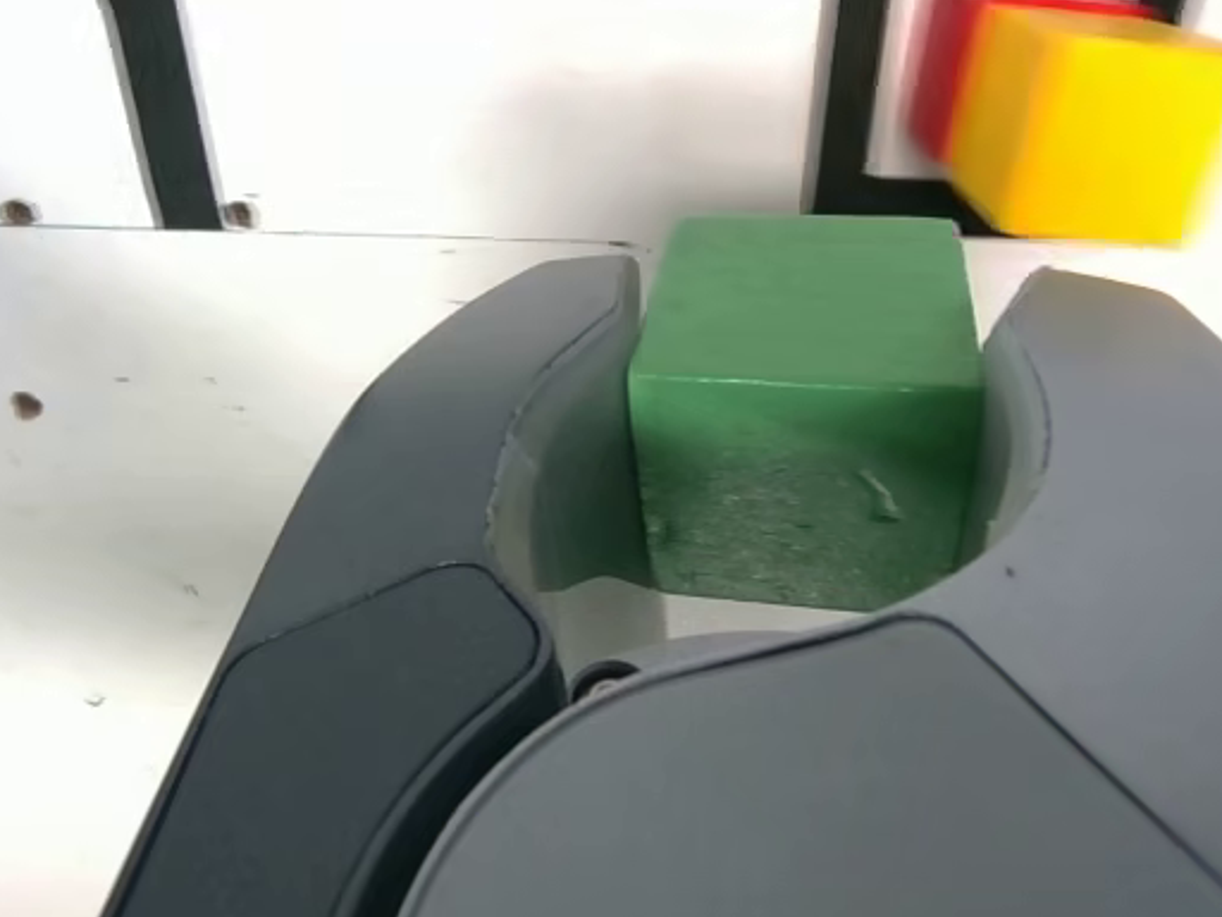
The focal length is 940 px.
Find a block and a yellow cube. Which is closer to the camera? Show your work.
Block: at (951, 1), depth: about 22.8 cm
Yellow cube: at (1094, 120), depth: about 17.8 cm
Depths: 17.8 < 22.8
Answer: yellow cube
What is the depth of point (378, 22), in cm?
24.6
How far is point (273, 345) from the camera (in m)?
0.29
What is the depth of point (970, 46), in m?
0.21
